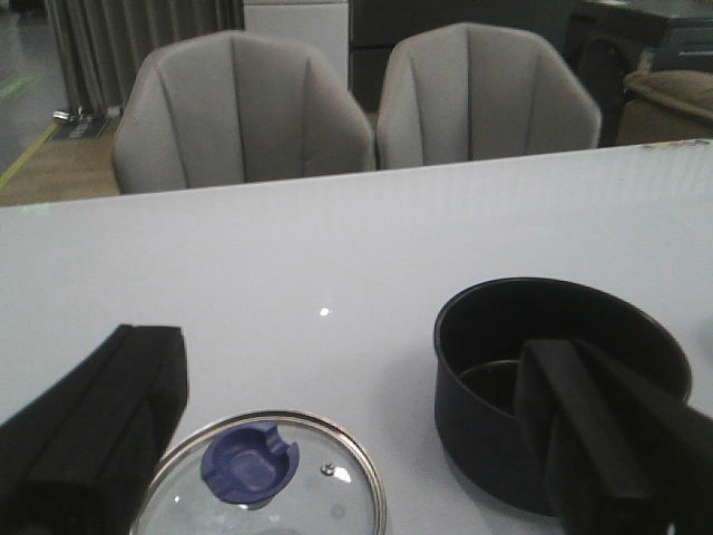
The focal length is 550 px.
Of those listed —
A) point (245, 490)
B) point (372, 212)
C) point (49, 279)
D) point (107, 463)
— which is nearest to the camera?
point (107, 463)

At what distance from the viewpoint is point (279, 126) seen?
105.8cm

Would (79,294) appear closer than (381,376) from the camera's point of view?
No

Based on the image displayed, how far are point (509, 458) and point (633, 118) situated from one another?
153.0 centimetres

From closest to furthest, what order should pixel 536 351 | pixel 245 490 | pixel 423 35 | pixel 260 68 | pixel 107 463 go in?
pixel 107 463
pixel 536 351
pixel 245 490
pixel 260 68
pixel 423 35

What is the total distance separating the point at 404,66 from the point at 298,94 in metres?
0.221

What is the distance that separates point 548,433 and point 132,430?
69 millimetres

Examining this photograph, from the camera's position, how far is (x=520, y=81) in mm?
1127

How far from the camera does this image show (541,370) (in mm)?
100

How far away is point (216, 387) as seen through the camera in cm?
47.9

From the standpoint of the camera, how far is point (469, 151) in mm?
1180

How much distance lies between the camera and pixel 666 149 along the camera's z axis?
94.5 cm

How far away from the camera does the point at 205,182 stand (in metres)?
1.045

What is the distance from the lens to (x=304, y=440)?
43.0cm

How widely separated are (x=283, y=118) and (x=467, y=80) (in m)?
0.392

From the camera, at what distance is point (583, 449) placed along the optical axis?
84 mm

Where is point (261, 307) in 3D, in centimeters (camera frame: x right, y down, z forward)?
(-10.1, 6.5, 57.7)

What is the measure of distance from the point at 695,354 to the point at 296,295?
0.386m

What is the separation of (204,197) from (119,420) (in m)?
0.753

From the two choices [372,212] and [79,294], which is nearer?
[79,294]

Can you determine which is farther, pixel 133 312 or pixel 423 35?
pixel 423 35

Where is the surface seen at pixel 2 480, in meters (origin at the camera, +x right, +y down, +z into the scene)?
(-0.045, 0.030, 0.070)

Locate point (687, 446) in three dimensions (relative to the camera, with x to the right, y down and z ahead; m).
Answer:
(0.043, 0.026, 0.073)
